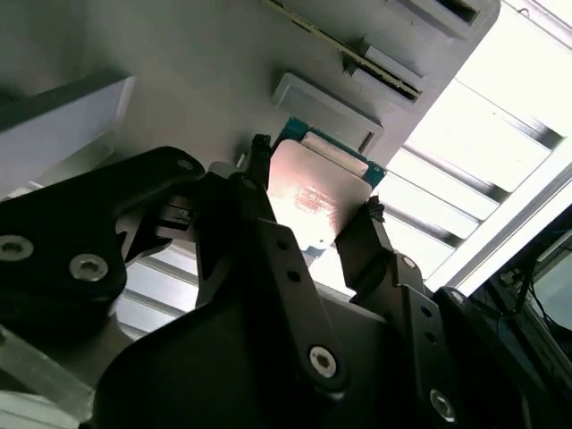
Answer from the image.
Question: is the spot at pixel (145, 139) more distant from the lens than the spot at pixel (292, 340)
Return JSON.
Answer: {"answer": true}

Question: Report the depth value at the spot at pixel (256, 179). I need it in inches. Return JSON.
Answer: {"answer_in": 5}

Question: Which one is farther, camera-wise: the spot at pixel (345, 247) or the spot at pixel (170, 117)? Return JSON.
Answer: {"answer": "spot at pixel (170, 117)"}

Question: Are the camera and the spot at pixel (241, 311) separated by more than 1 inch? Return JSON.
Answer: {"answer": true}

